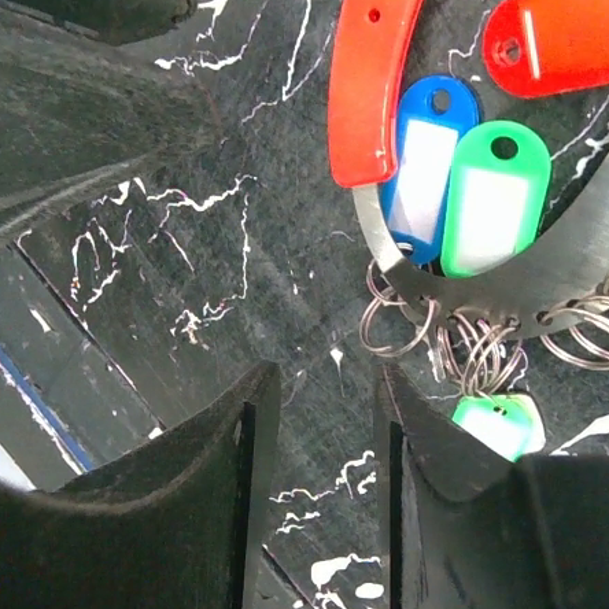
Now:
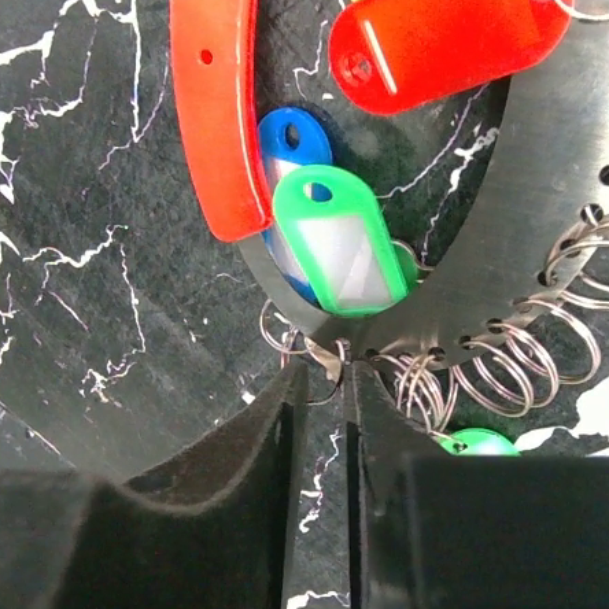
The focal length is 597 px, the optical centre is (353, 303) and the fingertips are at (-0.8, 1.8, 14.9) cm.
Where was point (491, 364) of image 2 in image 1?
[563, 341]
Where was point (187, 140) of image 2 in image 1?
[334, 96]
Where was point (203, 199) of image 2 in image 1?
[335, 150]
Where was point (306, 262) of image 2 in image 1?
[452, 217]
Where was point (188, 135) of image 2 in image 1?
[337, 89]
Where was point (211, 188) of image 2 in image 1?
[346, 137]
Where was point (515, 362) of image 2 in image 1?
[587, 341]
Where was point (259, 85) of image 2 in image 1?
[413, 61]
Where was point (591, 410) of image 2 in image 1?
out of view
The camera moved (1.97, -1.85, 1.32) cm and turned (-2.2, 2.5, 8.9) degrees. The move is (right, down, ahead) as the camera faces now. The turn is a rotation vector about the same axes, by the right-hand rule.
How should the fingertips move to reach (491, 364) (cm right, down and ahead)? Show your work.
In image 1: (563, 341)
Lens distortion: small
Corrected for the turn = (563, 341) rotated by (2.2, -2.5, -8.9) degrees = (536, 287)
Shift in y = 287 − 364 = -77 px
Pixels from centre = 287 − 303 = -16 px
Depth = (focal length × move down − pixels from centre × move ahead) / shift = (597 × (-1.85) − (-16) × 1.32) / (-77) = (-1104.45 − (-21.12)) / (-77) = -1083.33 / (-77) = 14.1 cm
Right of the camera = (x − centre x) × depth / focal length = (491 − 353) × 14.1 / 597 = 3.3 cm
Down from the camera = (y − centre y) × depth / focal length = (364 − 303) × 14.1 / 597 = 1.4 cm
From the fingertips = (right, down, depth) − fingertips = (3.3, 1.4, 14.1) − (-0.8, 1.8, 14.9) = (4.1, -0.4, -0.8) cm
Would closing now pinch that exact spot? maybe
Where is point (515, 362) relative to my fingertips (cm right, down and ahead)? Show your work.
In image 1: (587, 341)
Lens distortion: small
Corrected for the turn = (587, 341) rotated by (2.2, -2.5, -8.9) degrees = (559, 284)
Shift in y = 284 − 362 = -78 px
Pixels from centre = 284 − 303 = -19 px
Depth = (focal length × move down − pixels from centre × move ahead) / shift = (597 × (-1.85) − (-19) × 1.32) / (-78) = (-1104.45 − (-25.08)) / (-78) = -1079.37 / (-78) = 13.8 cm
Right of the camera = (x − centre x) × depth / focal length = (515 − 353) × 13.8 / 597 = 3.7 cm
Down from the camera = (y − centre y) × depth / focal length = (362 − 303) × 13.8 / 597 = 1.4 cm
From the fingertips = (right, down, depth) − fingertips = (3.7, 1.4, 13.8) − (-0.8, 1.8, 14.9) = (4.5, -0.4, -1.1) cm
Would closing now pinch that exact spot? maybe
